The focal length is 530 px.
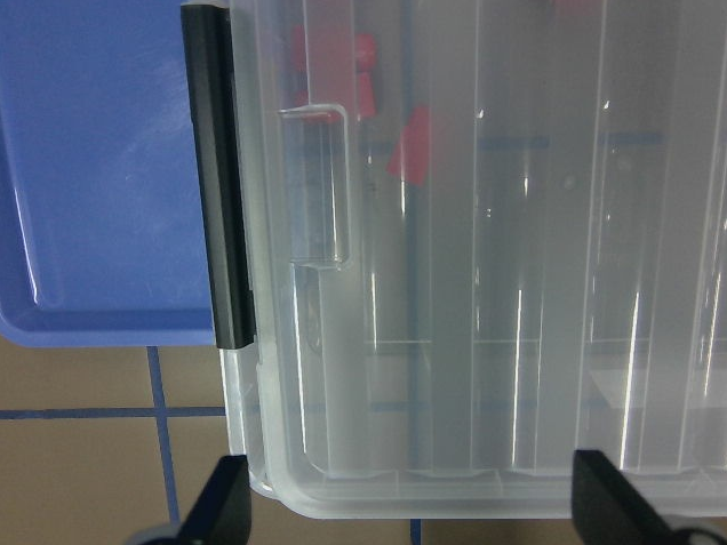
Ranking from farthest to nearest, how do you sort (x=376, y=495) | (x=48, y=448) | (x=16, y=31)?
(x=48, y=448) → (x=16, y=31) → (x=376, y=495)

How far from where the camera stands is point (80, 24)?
1.370ft

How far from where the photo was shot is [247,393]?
305 mm

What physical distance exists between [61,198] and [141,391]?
185 millimetres

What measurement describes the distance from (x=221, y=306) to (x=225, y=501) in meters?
0.17

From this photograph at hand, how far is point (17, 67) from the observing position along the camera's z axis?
16.78 inches

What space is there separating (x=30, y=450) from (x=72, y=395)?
78 millimetres

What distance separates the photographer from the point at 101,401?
0.50 meters

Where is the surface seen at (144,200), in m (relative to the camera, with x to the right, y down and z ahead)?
(-0.185, -0.061, 0.449)

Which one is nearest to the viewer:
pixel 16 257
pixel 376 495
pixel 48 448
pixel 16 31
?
pixel 376 495

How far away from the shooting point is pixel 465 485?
0.31 m

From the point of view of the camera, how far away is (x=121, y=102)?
43.1cm

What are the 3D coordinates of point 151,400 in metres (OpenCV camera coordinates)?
(-0.197, 0.119, 0.494)

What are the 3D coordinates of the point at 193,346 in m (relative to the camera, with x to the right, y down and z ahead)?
(-0.153, 0.067, 0.480)

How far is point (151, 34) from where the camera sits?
418 millimetres

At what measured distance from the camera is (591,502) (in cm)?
13.2

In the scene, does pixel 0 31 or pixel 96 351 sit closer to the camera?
pixel 0 31

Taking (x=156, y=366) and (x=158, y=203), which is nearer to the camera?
(x=158, y=203)

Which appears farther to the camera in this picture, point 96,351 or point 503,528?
point 503,528

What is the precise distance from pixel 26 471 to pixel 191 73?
18.13 inches

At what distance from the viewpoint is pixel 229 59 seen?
261mm

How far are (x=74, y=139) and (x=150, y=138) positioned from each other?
2.50 inches

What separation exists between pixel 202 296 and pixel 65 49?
225 mm
